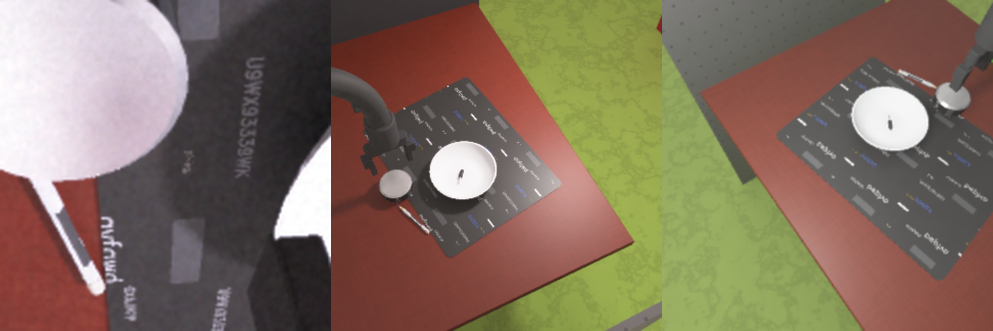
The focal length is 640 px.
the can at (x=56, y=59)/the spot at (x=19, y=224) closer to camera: the can at (x=56, y=59)
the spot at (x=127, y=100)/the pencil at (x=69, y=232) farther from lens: the pencil at (x=69, y=232)
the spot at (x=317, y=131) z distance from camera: 270 mm
